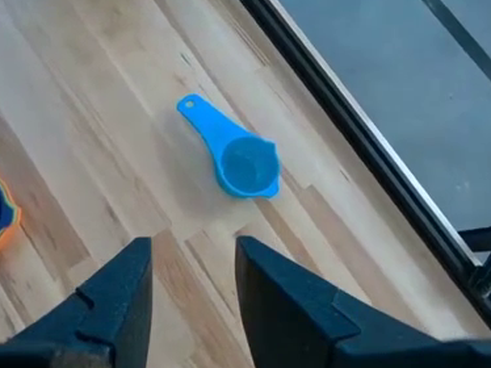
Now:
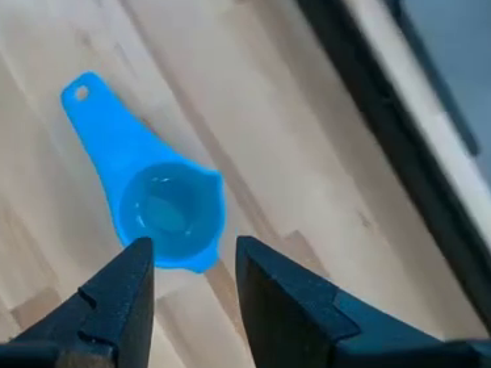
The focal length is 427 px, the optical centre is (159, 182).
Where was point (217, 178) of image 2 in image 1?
[273, 144]
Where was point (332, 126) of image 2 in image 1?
[320, 128]
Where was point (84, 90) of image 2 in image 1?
[191, 102]
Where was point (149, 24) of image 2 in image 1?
[216, 74]
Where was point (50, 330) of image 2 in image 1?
on the gripper
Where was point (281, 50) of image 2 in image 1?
[288, 90]
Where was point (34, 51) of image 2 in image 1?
[151, 86]
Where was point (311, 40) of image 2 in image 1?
[302, 85]
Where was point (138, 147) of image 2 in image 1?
[228, 129]
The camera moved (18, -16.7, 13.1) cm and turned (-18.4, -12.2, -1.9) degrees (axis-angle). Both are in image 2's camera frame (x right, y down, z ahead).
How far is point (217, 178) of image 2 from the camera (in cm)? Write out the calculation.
Match in image 1: (273, 144)
Lens distortion: small
Without the rotation = (273, 144) rotated by (18.4, 12.2, 1.9) degrees = (398, -8)
Shift in y = -8 − 178 = -186 px
Pixels from centre = -8 − 182 = -190 px
Depth = (focal length × move down − pixels from centre × move ahead) ÷ shift = (427 × (-16.7) − (-190) × 13.1) ÷ (-186) = (-7130.9 − (-2489)) ÷ (-186) = -4641.9 ÷ (-186) = 25.0 cm
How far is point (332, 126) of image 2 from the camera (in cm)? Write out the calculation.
Match in image 1: (320, 128)
Lens distortion: small
Without the rotation = (320, 128) rotated by (18.4, 12.2, 1.9) degrees = (465, -31)
Shift in y = -31 − 126 = -157 px
Pixels from centre = -31 − 182 = -213 px
Depth = (focal length × move down − pixels from centre × move ahead) ÷ shift = (427 × (-16.7) − (-213) × 13.1) ÷ (-157) = (-7130.9 − (-2790.3)) ÷ (-157) = -4340.6 ÷ (-157) = 27.6 cm
